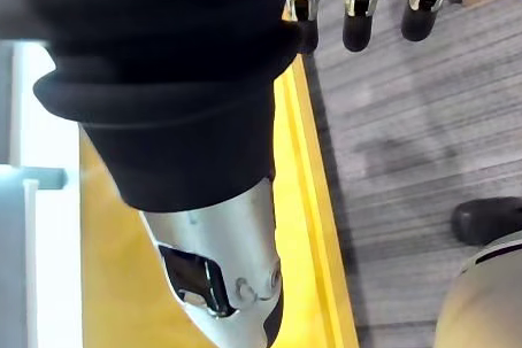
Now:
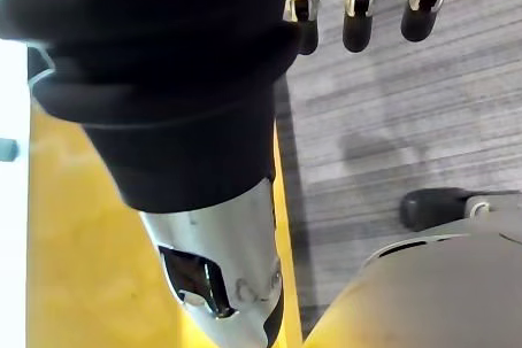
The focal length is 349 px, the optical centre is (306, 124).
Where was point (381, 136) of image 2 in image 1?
[425, 145]
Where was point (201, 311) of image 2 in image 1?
on the gripper
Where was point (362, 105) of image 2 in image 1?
[403, 114]
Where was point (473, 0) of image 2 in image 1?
out of view
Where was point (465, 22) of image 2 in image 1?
[507, 22]
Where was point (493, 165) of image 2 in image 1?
out of view
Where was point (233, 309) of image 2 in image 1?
on the gripper
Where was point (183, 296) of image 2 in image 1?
on the gripper
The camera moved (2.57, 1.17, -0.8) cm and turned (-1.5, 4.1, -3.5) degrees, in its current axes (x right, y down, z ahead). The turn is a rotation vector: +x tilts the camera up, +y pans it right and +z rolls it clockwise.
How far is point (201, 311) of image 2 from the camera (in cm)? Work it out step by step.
Same point in image 1: it moves with the camera, so can't triangulate
Depth by eye: about 7.7 cm
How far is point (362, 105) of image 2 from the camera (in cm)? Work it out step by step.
Same point in image 1: (403, 114)
Lens distortion: small
Without the rotation = (403, 114) rotated by (1.5, -4.1, 3.5) degrees = (377, 110)
Parallax in x = 377 - 362 = 15 px
Pixels from centre = 377 - 306 = 71 px
Depth = (focal length * move right - pixels from centre * move ahead) / parallax = (349 * 2.57 - 71 * (-0.8)) / 15 = (896.93 - (-56.8)) / 15 = 953.73 / 15 = 63.6 cm
